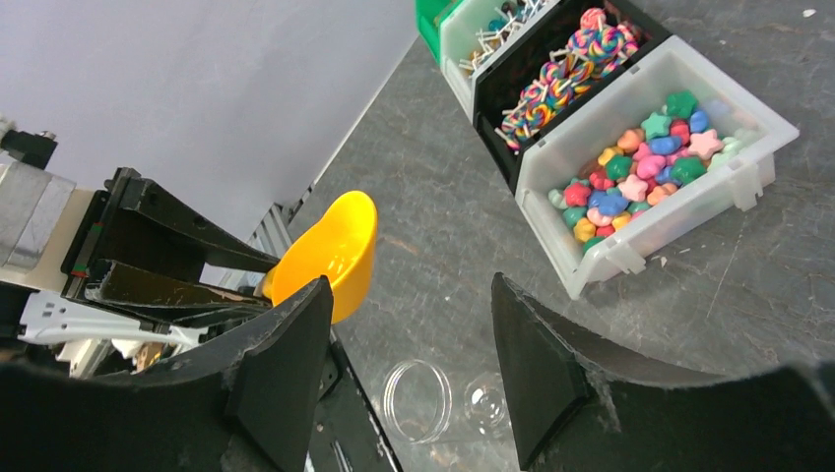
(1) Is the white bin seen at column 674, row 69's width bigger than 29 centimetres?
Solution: no
